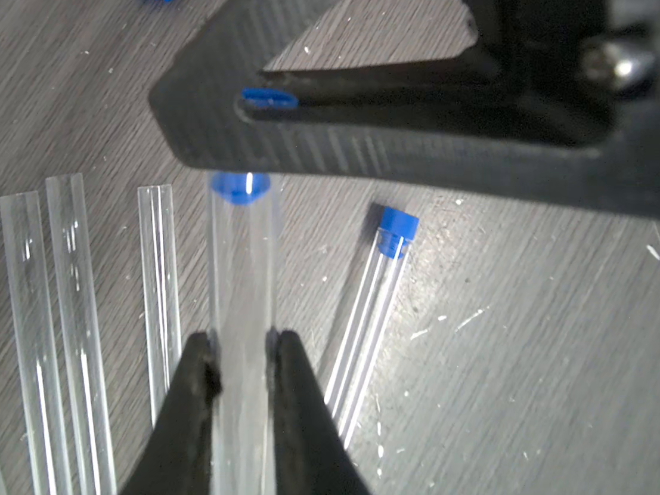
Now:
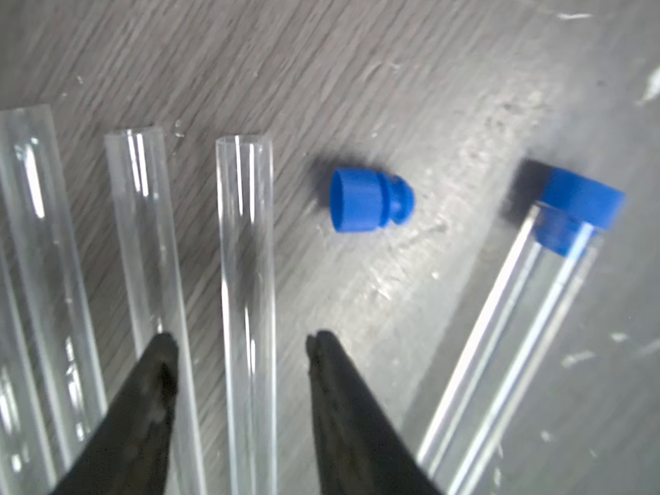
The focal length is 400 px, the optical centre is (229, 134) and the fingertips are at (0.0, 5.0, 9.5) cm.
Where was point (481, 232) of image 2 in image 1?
[350, 248]
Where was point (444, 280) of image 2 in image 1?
[330, 282]
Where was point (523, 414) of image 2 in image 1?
[390, 378]
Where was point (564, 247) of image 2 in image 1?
[392, 252]
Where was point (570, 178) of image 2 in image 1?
[392, 211]
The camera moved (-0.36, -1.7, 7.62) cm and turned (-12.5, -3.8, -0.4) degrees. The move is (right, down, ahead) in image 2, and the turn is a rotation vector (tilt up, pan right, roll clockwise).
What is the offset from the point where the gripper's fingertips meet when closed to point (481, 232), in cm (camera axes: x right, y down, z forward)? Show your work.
Same point in image 1: (350, 248)
Lens distortion: small
Without the rotation = (350, 248) rotated by (12.5, 3.8, 0.4) degrees = (374, 160)
Parallax in x = 374 - 481 = -107 px
Pixels from centre = 374 - 229 = 145 px
Depth = (focal length * move right - pixels from centre * move ahead) / parallax = (400 * (-0.36) - 145 * 7.62) / (-107) = (-144 - 1104.9) / (-107) = -1248.9 / (-107) = 11.7 cm
Right of the camera = (x - centre x) * depth / focal length = (481 - 229) * 11.7 / 400 = 7.4 cm
Down from the camera = (y - centre y) * depth / focal length = (232 - 134) * 11.7 / 400 = 2.9 cm
Offset = (right, down, depth) - fingertips = (7.4, 2.9, 11.7) - (0.0, 5.0, 9.5) = (7.4, -2.1, 2.2) cm
Between the fingers? no
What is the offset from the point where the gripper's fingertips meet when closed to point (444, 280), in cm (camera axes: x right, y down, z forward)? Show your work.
Same point in image 1: (330, 282)
Lens distortion: small
Without the rotation = (330, 282) rotated by (12.5, 3.8, 0.4) degrees = (352, 191)
Parallax in x = 352 - 444 = -92 px
Pixels from centre = 352 - 229 = 123 px
Depth = (focal length * move right - pixels from centre * move ahead) / parallax = (400 * (-0.36) - 123 * 7.62) / (-92) = (-144 - 937.26) / (-92) = -1081.26 / (-92) = 11.8 cm
Right of the camera ≈ 6.4 cm
Down from the camera ≈ 4.0 cm
Offset = (right, down, depth) - fingertips = (6.4, 4.0, 11.8) - (0.0, 5.0, 9.5) = (6.4, -1.0, 2.3) cm
Between the fingers? no
